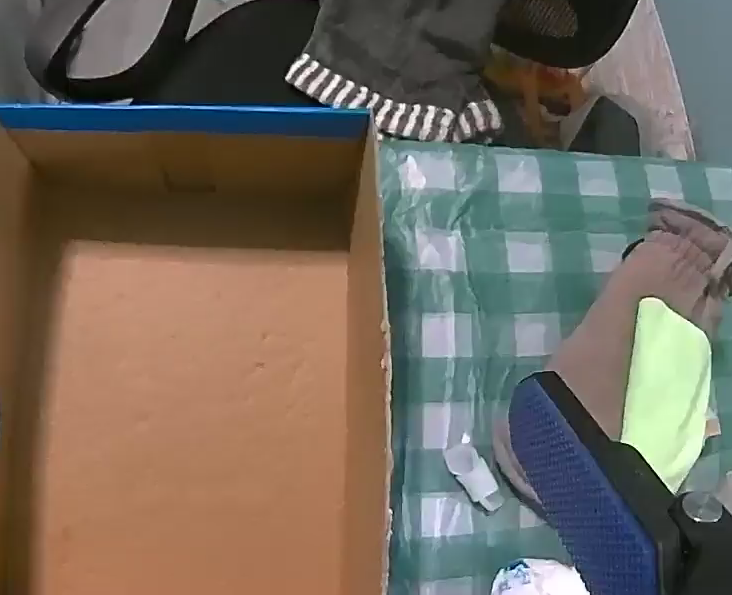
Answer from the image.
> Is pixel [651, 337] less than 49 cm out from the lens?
Yes
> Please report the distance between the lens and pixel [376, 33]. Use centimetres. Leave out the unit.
67.6
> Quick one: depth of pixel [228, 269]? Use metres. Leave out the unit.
0.397
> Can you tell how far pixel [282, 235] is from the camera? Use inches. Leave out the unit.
16.0
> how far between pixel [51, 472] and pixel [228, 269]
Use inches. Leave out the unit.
7.1
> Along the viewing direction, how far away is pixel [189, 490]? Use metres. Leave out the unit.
0.359
